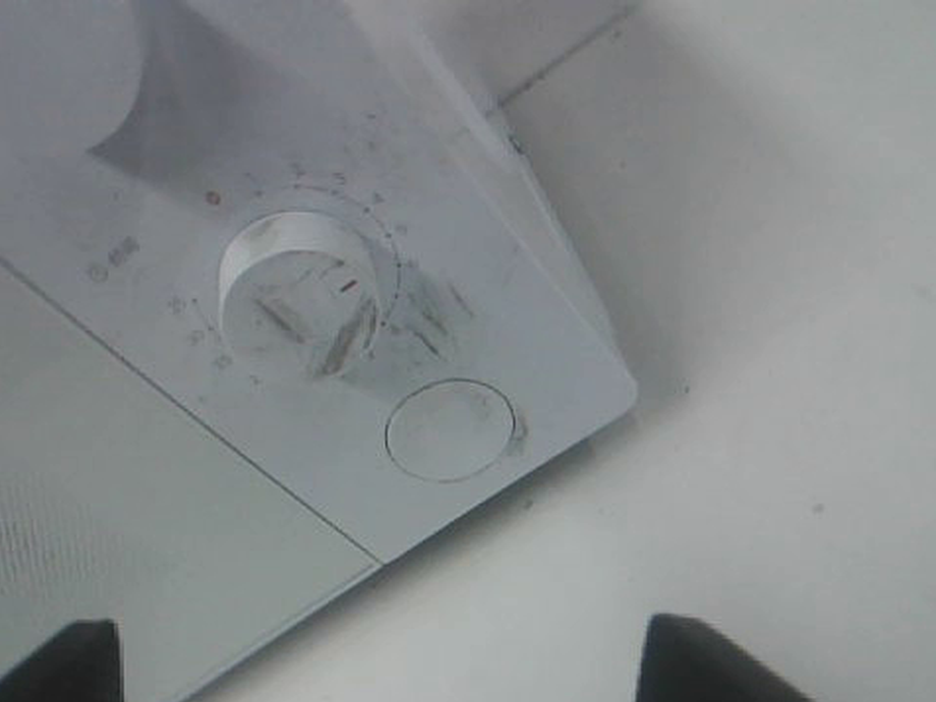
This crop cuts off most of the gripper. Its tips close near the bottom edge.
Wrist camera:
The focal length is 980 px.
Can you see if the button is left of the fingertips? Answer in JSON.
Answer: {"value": false}
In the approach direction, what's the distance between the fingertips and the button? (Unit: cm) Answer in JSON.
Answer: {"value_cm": 14.7}
